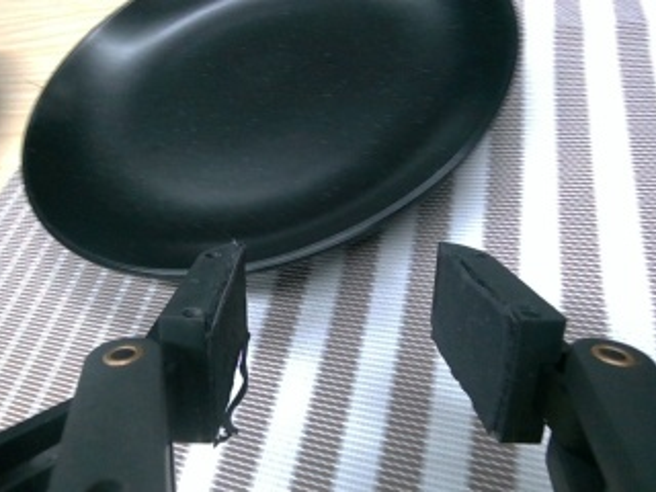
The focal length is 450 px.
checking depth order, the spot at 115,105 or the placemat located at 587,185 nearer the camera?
The placemat located at 587,185.
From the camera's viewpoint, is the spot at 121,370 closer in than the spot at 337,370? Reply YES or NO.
YES.
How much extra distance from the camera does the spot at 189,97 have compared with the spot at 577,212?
65 mm.
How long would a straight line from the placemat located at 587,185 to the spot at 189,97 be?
175 mm.
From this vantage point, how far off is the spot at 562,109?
174 mm.
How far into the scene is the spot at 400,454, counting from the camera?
122 mm.
